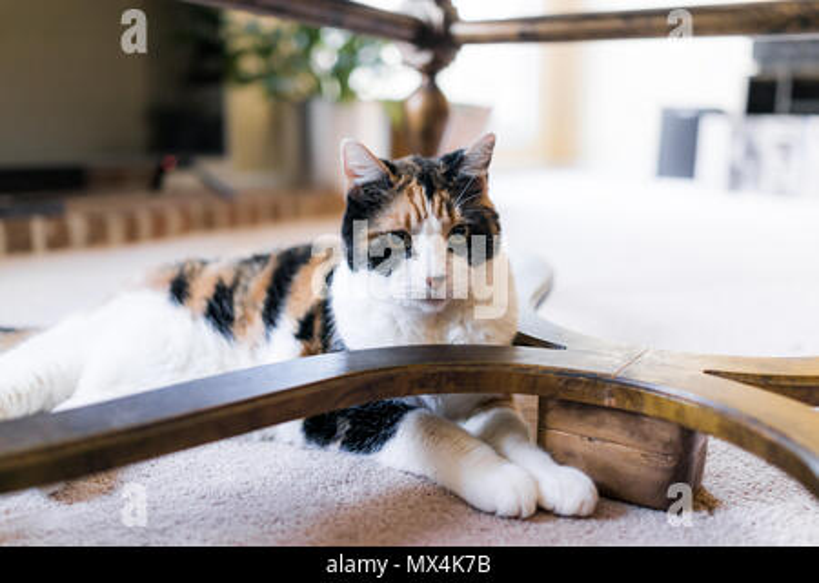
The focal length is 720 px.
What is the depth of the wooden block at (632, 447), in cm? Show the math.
Endpoints: (536, 435), (703, 475)
True span ≈ 19.1 cm
Span in pixels = √((703 - 536)² + (475 - 435)²) = 172 px
Depth = focal length · true span / span in pixels = 720 · 19.1 / 172 = 80.0 cm
